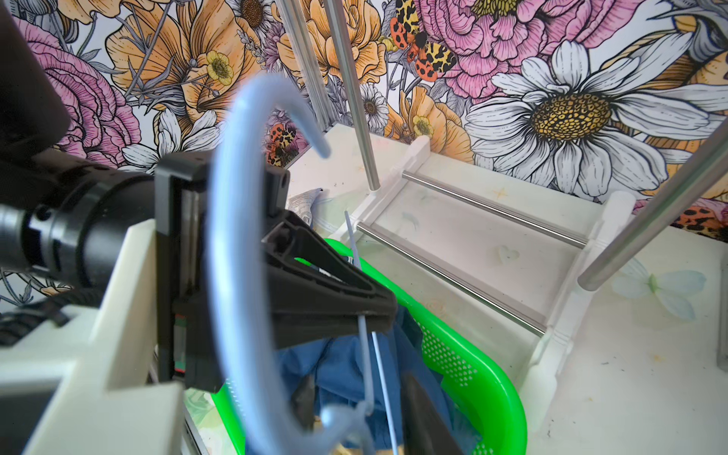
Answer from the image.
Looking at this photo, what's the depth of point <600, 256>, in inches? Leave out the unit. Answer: 11.7
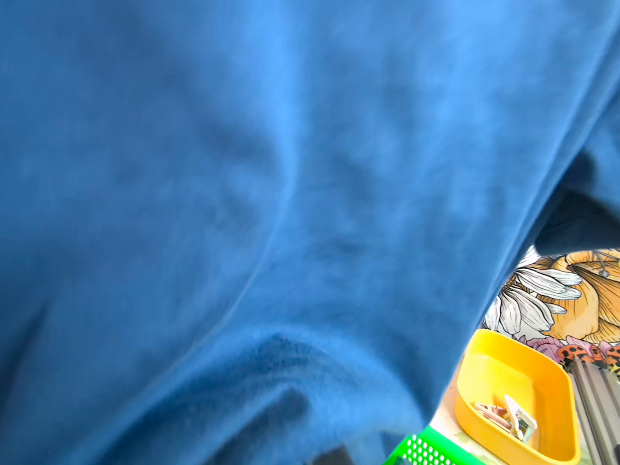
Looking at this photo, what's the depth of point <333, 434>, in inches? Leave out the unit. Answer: 2.6
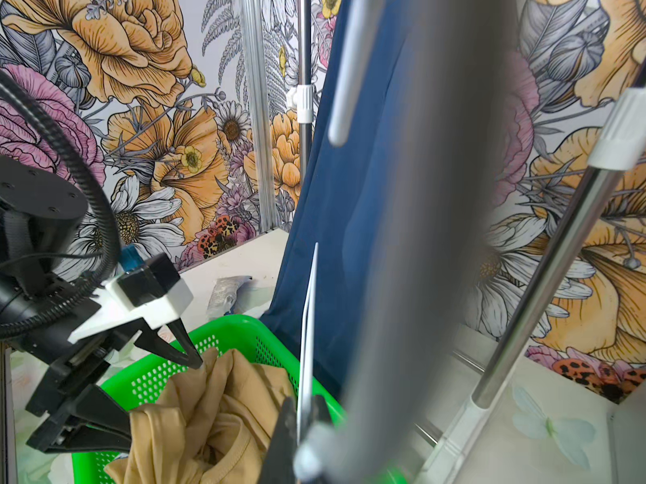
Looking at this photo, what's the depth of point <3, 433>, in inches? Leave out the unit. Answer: 14.3
